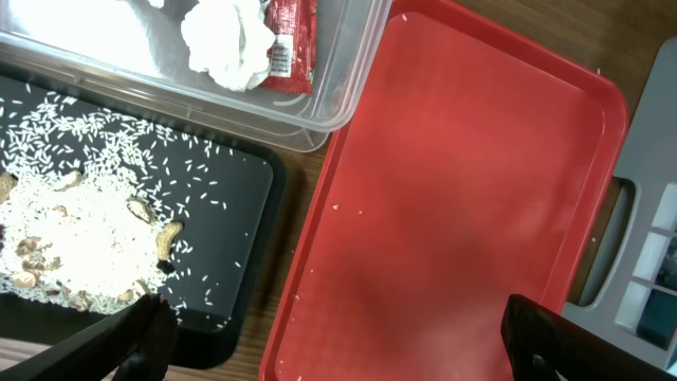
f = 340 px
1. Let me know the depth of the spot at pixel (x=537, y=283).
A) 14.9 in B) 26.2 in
A
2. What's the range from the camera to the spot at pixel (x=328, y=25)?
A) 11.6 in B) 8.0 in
A
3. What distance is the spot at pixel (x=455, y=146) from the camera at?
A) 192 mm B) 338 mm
B
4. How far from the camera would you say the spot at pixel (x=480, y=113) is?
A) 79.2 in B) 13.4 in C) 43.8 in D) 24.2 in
B
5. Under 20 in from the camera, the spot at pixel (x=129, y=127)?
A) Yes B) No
A
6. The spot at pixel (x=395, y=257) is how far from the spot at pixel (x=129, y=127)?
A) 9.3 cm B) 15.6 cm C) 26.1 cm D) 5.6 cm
C
